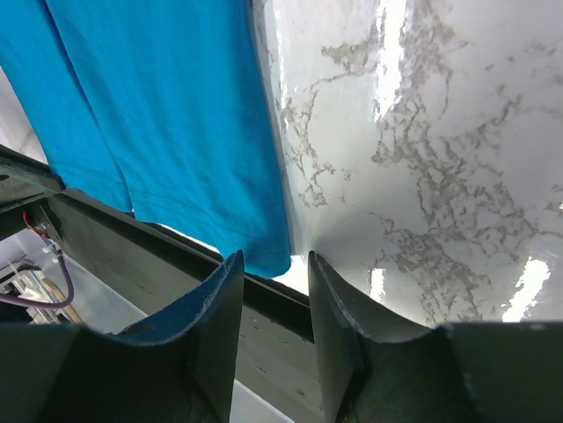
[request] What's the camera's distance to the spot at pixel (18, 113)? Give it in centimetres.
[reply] Its depth is about 29.3 cm.
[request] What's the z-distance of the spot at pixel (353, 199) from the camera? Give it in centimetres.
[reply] The spot at pixel (353, 199) sits about 12.0 cm away.
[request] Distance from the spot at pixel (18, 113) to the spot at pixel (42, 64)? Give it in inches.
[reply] I get 5.0 in.
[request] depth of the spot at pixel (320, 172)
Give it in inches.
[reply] 4.8 in.
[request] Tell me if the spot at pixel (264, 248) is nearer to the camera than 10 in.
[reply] Yes
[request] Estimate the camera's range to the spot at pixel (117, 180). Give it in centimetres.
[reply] It's 21.4 cm away.
